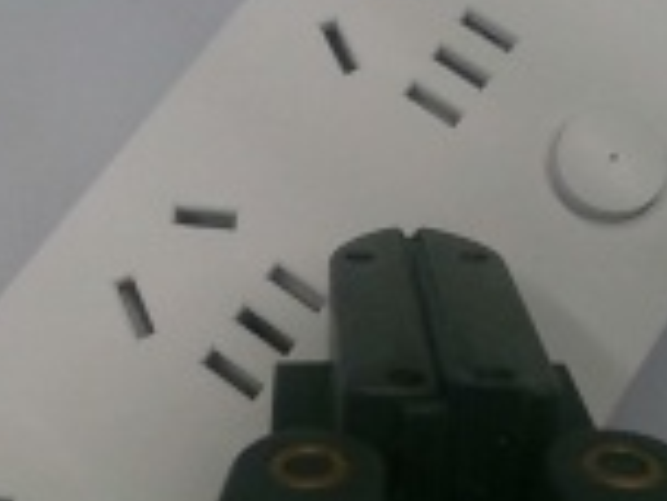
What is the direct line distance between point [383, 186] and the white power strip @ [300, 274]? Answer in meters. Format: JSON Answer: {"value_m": 0.015}
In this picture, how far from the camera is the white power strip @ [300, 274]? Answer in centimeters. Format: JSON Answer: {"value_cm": 11.5}
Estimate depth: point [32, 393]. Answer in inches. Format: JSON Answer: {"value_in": 4.3}
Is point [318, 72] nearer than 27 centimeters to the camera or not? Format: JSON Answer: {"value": true}
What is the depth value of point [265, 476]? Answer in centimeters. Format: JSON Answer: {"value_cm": 6.9}
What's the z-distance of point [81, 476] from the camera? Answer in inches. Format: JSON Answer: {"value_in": 4.3}
